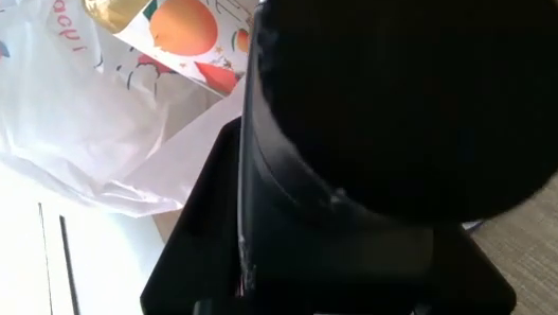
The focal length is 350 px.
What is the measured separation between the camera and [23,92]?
27.0 cm

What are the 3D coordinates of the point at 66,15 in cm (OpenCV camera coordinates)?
(-16.6, -11.1, 26.2)

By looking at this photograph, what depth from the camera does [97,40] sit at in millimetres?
288

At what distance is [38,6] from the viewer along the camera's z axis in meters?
0.248

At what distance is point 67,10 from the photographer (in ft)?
0.854

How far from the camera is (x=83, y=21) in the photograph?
272 mm

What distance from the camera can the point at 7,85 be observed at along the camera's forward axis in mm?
263

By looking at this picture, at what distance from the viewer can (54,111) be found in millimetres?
278

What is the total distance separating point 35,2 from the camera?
244mm

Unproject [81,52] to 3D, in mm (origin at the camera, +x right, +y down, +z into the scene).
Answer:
(-169, -89, 288)

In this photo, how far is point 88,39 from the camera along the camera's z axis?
284mm

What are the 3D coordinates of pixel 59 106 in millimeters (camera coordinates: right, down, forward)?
(-182, -42, 282)
